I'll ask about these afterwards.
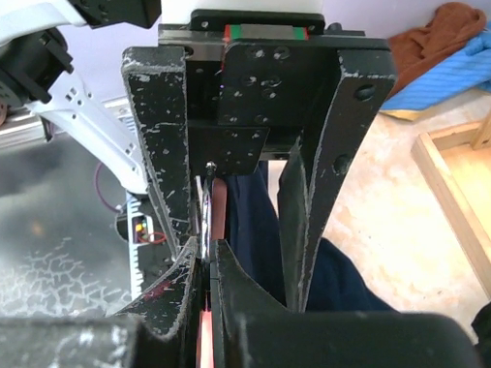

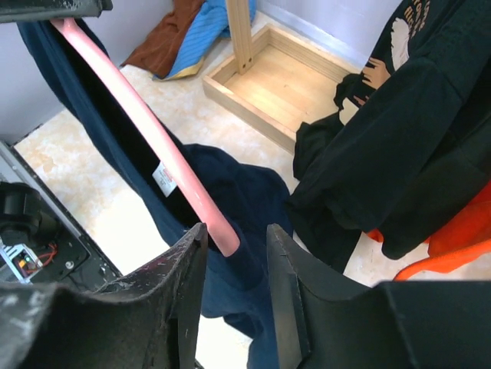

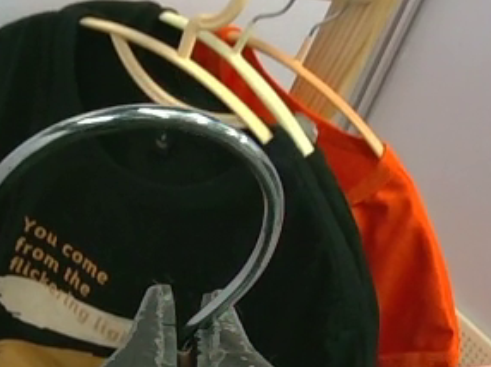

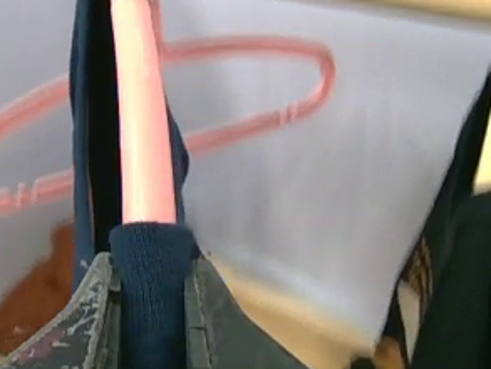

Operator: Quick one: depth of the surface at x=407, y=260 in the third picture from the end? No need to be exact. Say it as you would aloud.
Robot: Fifty-four centimetres
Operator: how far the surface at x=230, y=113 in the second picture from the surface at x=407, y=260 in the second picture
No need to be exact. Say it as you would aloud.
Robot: Forty-seven centimetres
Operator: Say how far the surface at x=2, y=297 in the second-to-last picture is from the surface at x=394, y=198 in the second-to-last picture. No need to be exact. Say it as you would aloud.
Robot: Thirty-four centimetres
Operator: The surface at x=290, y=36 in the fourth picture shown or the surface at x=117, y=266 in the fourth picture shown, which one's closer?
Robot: The surface at x=117, y=266 in the fourth picture shown
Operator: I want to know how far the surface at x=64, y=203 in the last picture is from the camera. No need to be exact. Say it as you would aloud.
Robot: One hundred eight centimetres
